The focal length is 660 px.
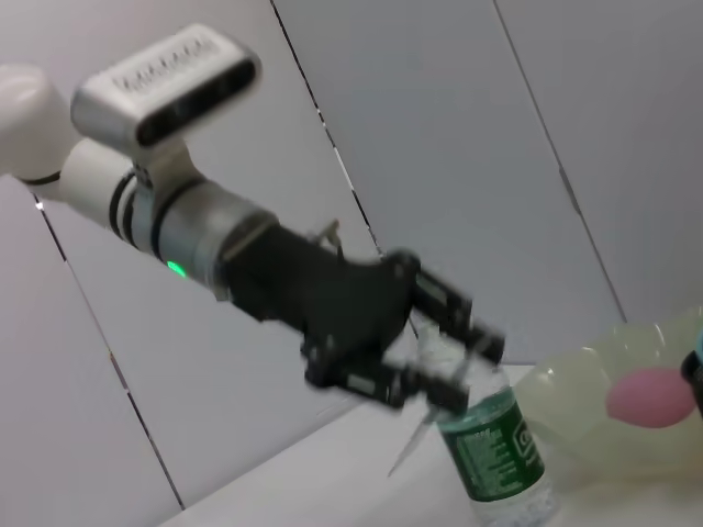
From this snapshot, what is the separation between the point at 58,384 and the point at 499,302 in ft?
1.77

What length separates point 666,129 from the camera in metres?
0.54

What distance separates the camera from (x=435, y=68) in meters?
0.75

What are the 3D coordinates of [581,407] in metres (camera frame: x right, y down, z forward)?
(0.191, 0.123, 0.575)

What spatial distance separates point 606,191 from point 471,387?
0.880ft

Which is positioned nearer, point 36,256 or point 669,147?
point 669,147

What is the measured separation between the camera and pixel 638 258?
0.62 metres

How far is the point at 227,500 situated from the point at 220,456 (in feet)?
0.29

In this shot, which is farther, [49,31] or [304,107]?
[304,107]

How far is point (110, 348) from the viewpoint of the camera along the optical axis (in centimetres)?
83.4

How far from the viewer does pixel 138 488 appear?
2.724 feet

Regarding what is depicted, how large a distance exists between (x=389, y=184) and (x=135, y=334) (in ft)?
1.27

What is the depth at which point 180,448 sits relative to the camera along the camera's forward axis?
856 millimetres

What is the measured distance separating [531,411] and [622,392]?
0.08 metres

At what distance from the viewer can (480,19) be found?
666 mm

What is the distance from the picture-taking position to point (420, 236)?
2.967 feet

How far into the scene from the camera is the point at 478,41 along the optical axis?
2.230 ft

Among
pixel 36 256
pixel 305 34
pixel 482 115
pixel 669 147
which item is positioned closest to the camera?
pixel 669 147

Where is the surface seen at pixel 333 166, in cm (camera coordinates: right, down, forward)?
(-3.9, -14.8, 99.5)

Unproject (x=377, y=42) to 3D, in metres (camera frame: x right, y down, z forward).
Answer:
(0.022, -0.274, 0.820)

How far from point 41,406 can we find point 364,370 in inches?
23.29

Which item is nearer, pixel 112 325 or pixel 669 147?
pixel 669 147

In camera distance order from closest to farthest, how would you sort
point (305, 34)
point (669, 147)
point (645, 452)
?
point (645, 452), point (669, 147), point (305, 34)
